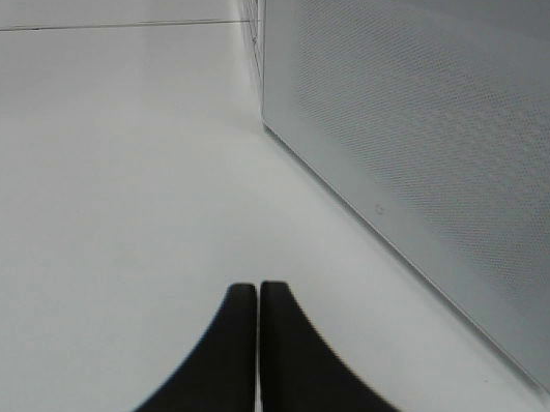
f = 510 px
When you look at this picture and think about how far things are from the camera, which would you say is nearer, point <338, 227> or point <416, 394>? Point <416, 394>.
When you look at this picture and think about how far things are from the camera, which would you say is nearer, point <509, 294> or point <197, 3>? Point <509, 294>.
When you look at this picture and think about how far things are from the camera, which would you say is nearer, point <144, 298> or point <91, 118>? Point <144, 298>.
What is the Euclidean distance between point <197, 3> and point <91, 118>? 267 mm.
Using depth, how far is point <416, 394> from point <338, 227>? 153 mm.
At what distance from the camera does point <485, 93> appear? 293 mm.
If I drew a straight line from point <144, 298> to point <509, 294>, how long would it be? 265 mm.
